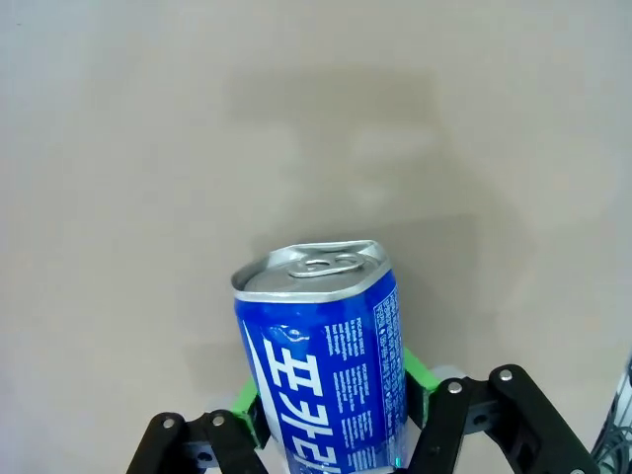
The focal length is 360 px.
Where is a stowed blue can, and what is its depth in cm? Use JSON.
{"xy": [317, 305], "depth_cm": 8.9}
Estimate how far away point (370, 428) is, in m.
0.098
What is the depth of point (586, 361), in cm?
14.6
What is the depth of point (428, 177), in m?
0.129
